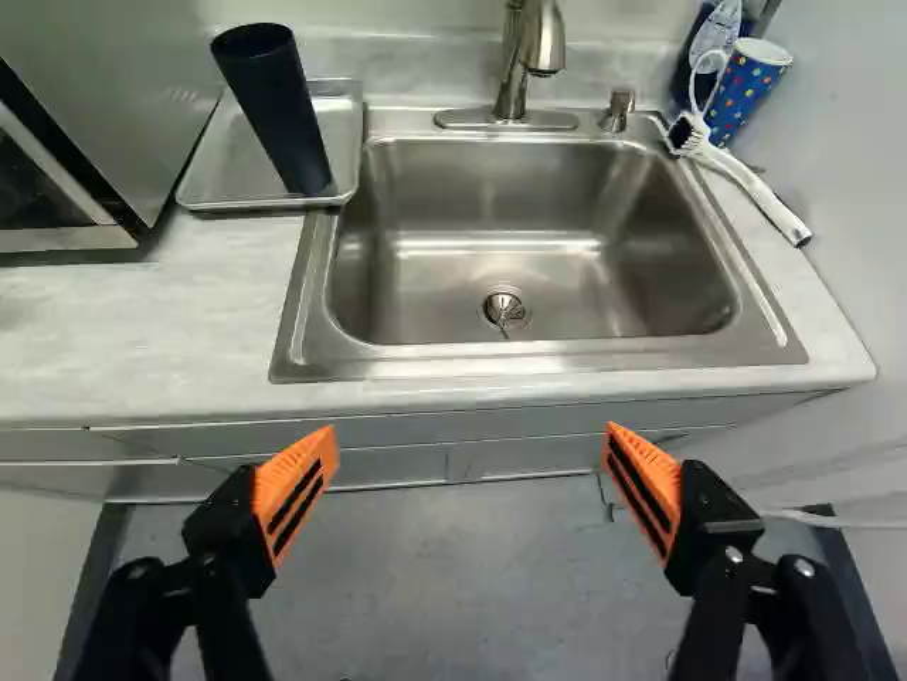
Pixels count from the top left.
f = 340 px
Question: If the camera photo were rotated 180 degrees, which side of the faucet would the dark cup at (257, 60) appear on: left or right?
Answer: right

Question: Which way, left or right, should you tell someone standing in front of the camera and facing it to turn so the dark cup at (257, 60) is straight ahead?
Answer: right

